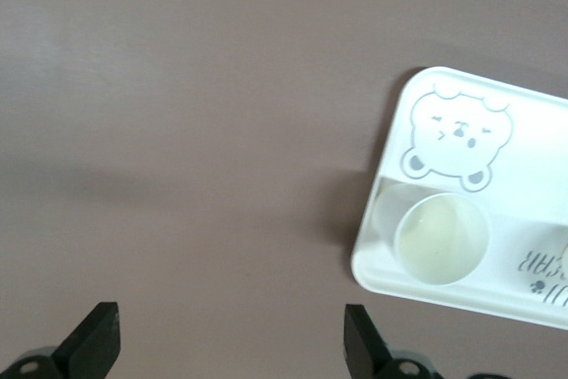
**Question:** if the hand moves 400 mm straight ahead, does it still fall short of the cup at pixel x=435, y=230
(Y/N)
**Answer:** N.

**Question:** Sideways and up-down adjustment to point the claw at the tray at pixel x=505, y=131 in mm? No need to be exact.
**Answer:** 247 mm to the right, 90 mm up.

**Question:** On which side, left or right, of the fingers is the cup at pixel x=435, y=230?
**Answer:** Right.

